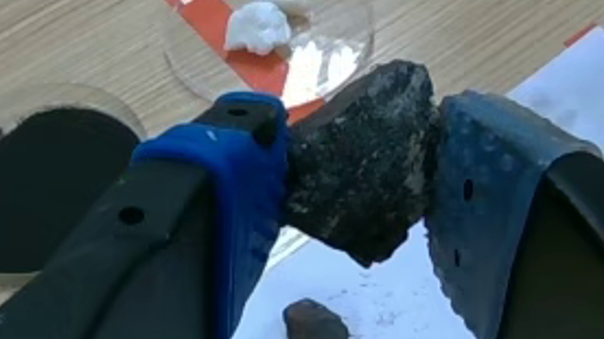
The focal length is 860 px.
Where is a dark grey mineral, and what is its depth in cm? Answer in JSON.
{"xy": [362, 149], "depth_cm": 14.7}
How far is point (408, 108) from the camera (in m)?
0.147
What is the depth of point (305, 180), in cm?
14.9
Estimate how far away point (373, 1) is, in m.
0.382
